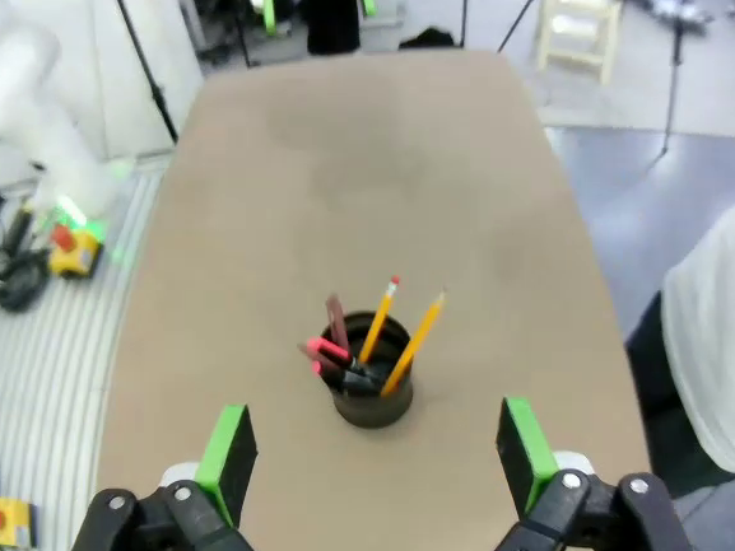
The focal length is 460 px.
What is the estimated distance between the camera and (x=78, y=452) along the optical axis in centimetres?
57.1

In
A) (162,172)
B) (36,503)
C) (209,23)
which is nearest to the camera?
(36,503)

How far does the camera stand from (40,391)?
63.2cm

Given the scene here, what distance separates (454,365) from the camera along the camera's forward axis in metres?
0.47

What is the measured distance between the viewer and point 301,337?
50.6 cm

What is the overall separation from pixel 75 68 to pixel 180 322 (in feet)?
4.46

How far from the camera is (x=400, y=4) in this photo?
9.381ft

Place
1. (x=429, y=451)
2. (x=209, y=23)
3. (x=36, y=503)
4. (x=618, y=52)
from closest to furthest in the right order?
(x=429, y=451)
(x=36, y=503)
(x=618, y=52)
(x=209, y=23)

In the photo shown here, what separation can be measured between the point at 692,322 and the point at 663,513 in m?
0.56

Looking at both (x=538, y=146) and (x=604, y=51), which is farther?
(x=604, y=51)

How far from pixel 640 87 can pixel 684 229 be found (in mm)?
1129

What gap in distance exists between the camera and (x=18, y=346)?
68.1cm

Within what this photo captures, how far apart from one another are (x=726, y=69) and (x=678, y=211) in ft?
6.25

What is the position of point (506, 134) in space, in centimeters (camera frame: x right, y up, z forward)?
(21.3, 21.8, 66.8)

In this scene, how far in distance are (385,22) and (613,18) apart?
1.42 m

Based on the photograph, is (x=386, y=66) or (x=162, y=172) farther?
(x=162, y=172)

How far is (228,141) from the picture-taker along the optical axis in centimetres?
70.8

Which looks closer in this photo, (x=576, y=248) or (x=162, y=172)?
(x=576, y=248)

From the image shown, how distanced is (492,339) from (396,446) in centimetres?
15.5

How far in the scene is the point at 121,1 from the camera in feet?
2.63

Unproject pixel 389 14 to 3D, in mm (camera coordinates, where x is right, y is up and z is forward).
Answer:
(141, 1718, 2716)

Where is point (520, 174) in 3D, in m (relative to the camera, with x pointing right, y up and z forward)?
(0.214, 0.142, 0.617)

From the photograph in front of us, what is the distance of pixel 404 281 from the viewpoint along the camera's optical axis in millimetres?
536
